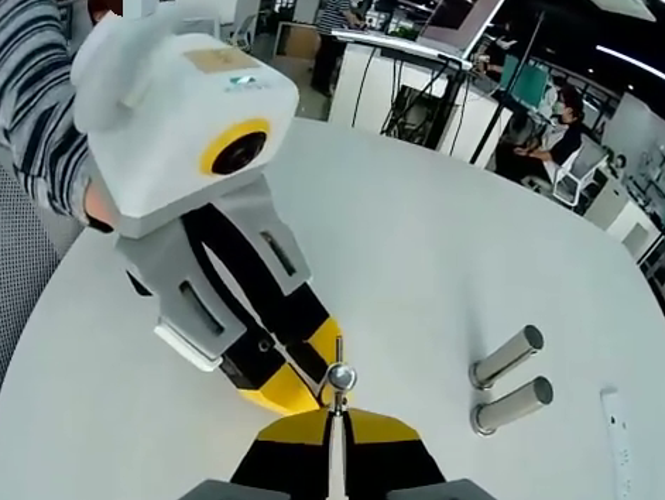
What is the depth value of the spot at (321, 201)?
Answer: approximately 31.0 cm
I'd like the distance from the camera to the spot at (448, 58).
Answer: approximately 42.3 cm
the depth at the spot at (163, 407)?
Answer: approximately 13.8 cm
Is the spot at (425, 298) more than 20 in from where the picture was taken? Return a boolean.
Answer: false
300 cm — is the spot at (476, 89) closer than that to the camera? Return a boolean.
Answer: true
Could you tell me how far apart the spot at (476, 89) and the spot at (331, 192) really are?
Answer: approximately 201.7 cm
